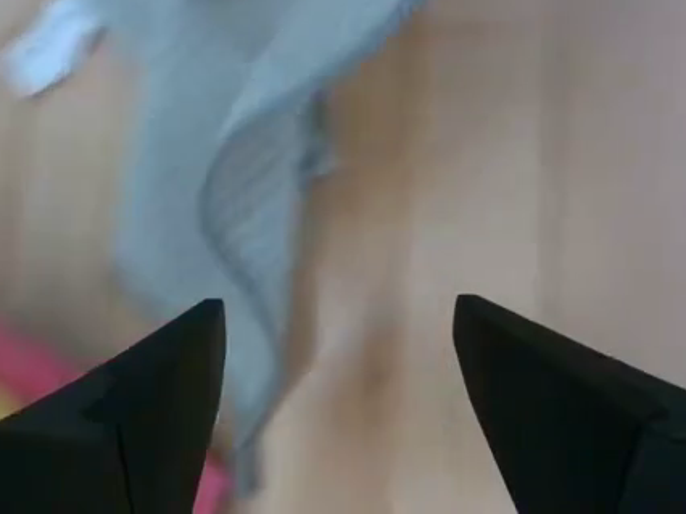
Prompt: I need to know whether the towel located at (245,15) is less than 0.3 meters from the hand's fingertips.
1. No
2. Yes
Response: 2. Yes

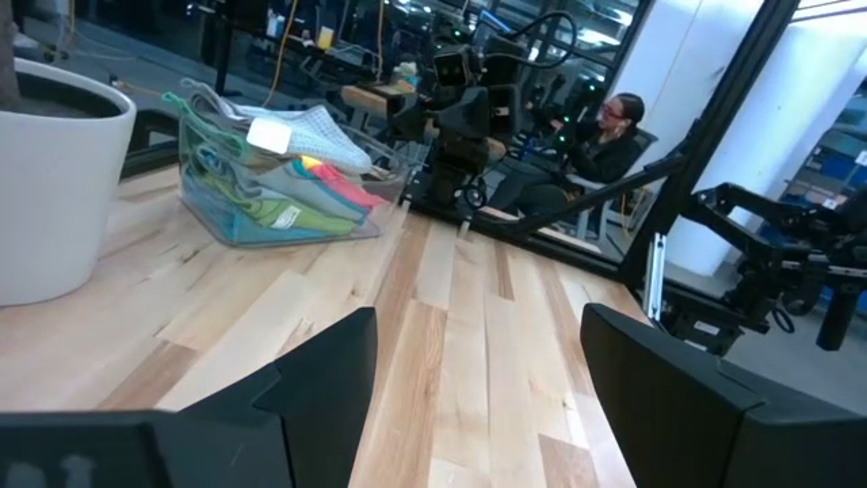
Prompt: I need to know whether the white tag located at (268,134) is less than 0.25 meters from the hand's fingertips.
1. No
2. Yes
Response: 1. No

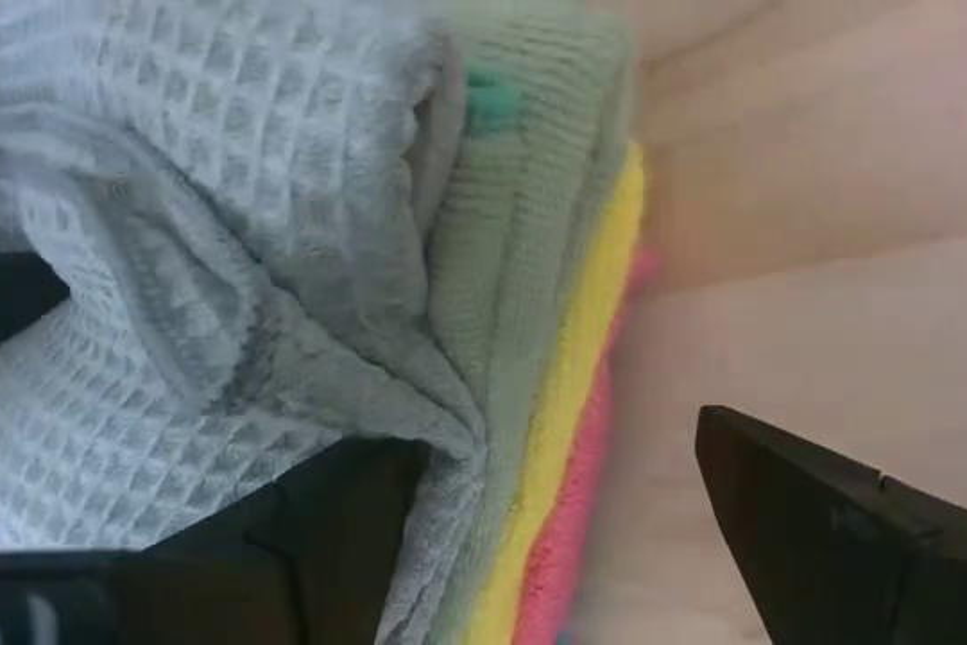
Prompt: I need to know whether the towel located at (554,47) is less than 0.03 meters from the hand's fingertips.
1. No
2. Yes
Response: 1. No

